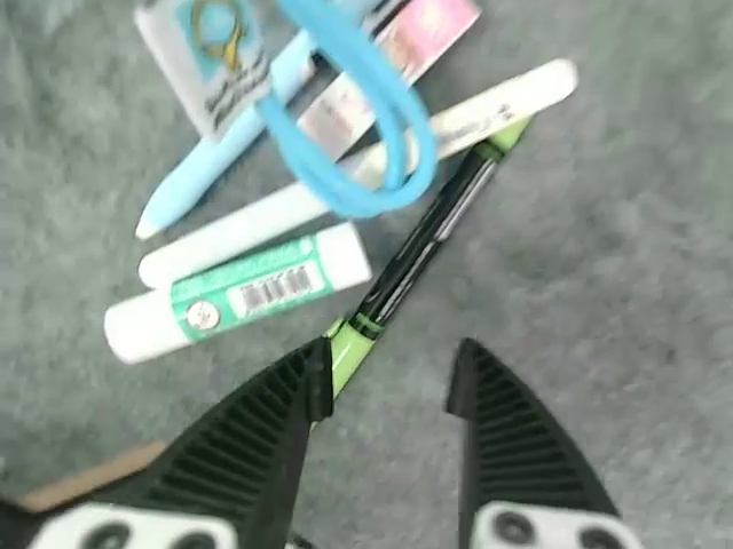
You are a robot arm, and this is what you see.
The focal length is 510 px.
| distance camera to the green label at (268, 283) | 0.16m. |
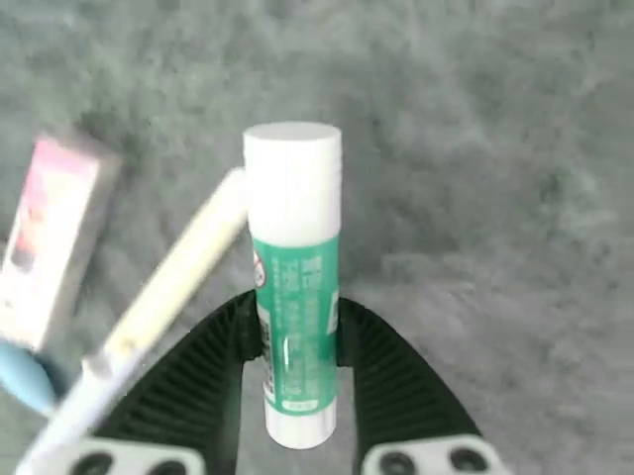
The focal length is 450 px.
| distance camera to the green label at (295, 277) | 0.11m. |
